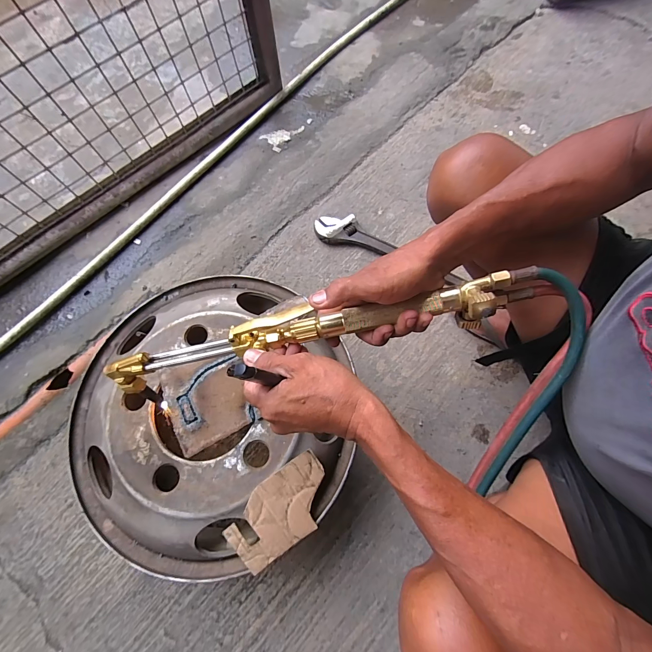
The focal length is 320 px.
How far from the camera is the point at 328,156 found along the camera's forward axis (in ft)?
2.779

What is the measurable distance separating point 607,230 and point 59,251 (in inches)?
42.35

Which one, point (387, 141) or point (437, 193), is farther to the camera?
point (387, 141)

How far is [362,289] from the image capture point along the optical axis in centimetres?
30.0

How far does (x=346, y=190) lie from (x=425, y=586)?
0.793 metres

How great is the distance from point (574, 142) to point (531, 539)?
1.179ft

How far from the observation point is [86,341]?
698 millimetres

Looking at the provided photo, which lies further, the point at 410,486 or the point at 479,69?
the point at 479,69

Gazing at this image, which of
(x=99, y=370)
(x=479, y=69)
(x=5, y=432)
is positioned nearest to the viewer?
(x=99, y=370)

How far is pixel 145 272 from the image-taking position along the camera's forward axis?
751 mm

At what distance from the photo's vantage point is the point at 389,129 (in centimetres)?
89.7

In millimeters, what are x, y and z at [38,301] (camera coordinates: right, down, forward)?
(-665, -56, 743)

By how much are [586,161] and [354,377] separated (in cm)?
29.7

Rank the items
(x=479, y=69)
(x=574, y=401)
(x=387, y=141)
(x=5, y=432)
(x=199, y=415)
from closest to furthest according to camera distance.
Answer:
(x=574, y=401) < (x=199, y=415) < (x=5, y=432) < (x=387, y=141) < (x=479, y=69)

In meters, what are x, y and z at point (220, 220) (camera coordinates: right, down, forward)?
(-0.257, -0.257, 0.787)

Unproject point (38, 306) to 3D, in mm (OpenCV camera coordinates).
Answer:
(-638, -43, 715)

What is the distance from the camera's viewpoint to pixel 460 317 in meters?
0.351

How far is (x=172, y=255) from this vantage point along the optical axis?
76.0 cm

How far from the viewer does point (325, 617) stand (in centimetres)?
53.7

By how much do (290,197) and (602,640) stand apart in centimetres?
84.0

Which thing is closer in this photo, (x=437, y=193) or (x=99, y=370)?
(x=437, y=193)

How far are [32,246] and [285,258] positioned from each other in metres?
0.588

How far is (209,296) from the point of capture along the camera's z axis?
0.531m
